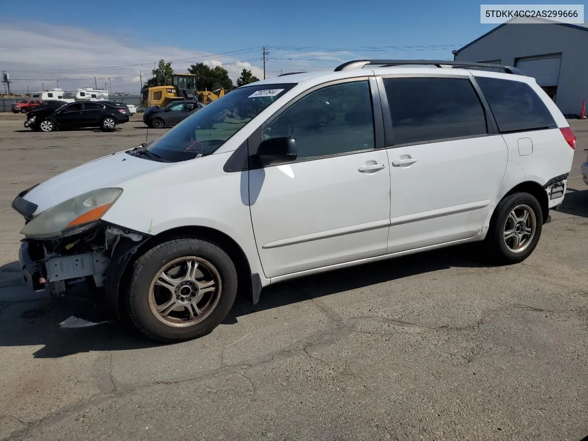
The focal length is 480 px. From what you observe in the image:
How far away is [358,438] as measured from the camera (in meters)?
2.41

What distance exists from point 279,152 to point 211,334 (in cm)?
141

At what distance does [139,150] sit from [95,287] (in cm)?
131

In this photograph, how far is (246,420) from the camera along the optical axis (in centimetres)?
255

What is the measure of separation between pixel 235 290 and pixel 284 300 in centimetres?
74

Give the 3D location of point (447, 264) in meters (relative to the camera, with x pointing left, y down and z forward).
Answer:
(-1.57, 0.45, 4.90)

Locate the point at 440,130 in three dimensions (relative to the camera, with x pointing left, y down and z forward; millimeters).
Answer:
(-1268, -776, 4141)

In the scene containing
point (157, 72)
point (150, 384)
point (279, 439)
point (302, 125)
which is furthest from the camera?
point (157, 72)

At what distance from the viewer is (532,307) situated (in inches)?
153

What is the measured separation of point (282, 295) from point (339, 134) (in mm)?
1481

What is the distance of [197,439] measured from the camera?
7.90ft

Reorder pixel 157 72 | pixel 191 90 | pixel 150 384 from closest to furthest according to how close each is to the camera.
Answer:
pixel 150 384
pixel 191 90
pixel 157 72

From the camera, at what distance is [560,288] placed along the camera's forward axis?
167 inches

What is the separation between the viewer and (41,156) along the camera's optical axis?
13336 millimetres

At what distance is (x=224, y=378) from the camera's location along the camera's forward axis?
9.61 feet

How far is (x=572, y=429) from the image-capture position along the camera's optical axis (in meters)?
2.45

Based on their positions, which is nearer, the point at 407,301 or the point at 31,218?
the point at 31,218

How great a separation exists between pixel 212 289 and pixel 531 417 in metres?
2.09

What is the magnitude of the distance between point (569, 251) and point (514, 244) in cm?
97

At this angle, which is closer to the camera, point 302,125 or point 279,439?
point 279,439

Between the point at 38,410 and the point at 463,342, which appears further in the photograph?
the point at 463,342

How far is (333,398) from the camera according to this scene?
272 centimetres

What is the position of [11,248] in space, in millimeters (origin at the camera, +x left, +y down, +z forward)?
(3135, 308, 5316)
